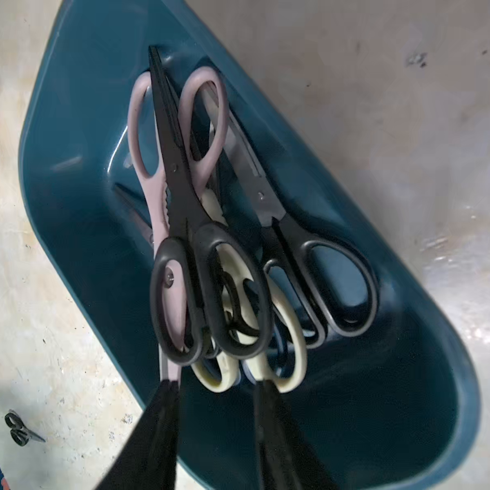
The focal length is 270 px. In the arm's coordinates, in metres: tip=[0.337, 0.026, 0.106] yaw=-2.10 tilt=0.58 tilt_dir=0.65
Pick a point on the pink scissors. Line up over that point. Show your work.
Pink scissors: at (204, 75)
Spot straight below the gripper: (259, 333)
Offset right in the picture ≈ -0.054 m
Offset up in the picture ≈ 0.119 m
Picture right, in the arm's axes = (cos(yaw), sin(yaw)) = (cos(-2.10), sin(-2.10)) = (-0.505, -0.863)
Picture up, in the arm's axes = (-sin(yaw), cos(yaw)) = (0.863, -0.505)
Move = offset right · picture right + offset up · picture up = -0.054 · (-0.505, -0.863) + 0.119 · (0.863, -0.505) = (0.130, -0.013) m
Target = tip + move = (0.337, 0.026) + (0.130, -0.013) = (0.467, 0.013) m
Length of the move = √(0.130² + (-0.013)²) = 0.131 m
Lined up to begin with (within 0.02 m)? 0.131 ≥ 0.02, so no
